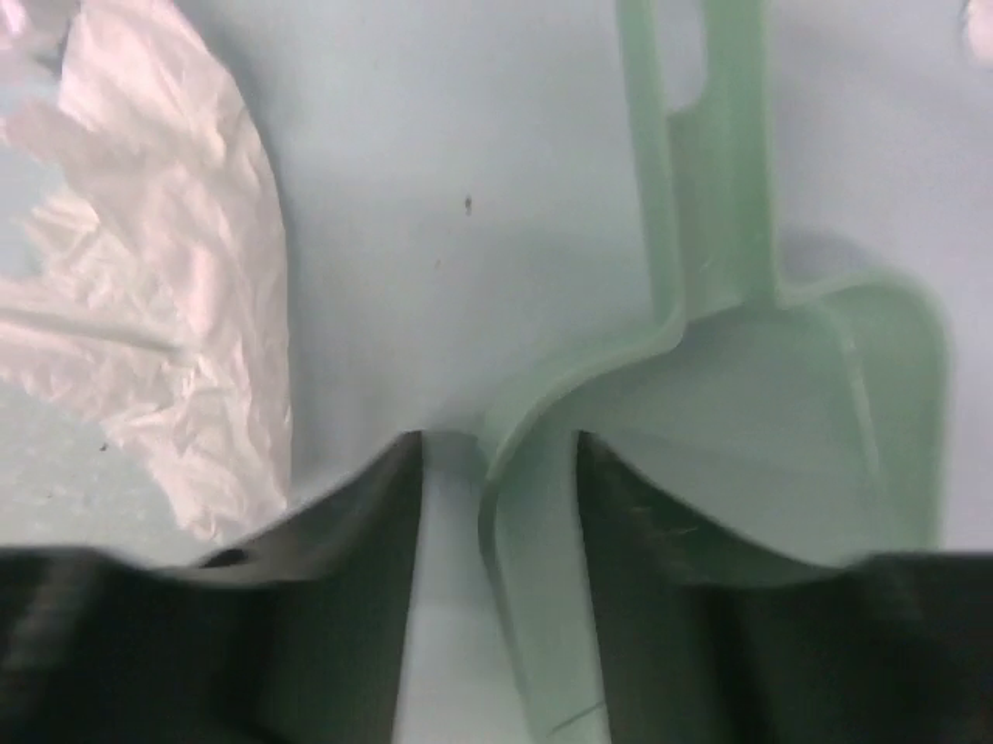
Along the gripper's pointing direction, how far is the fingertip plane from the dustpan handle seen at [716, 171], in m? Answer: 0.066 m.
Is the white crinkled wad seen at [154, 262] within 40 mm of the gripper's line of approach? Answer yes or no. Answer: No.
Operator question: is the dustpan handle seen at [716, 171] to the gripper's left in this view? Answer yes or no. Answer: No.
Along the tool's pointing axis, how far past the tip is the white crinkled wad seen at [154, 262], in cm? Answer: 1.8 cm.
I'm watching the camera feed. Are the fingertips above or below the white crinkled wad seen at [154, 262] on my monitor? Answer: Below.
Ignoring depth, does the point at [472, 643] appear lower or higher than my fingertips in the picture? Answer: Lower.
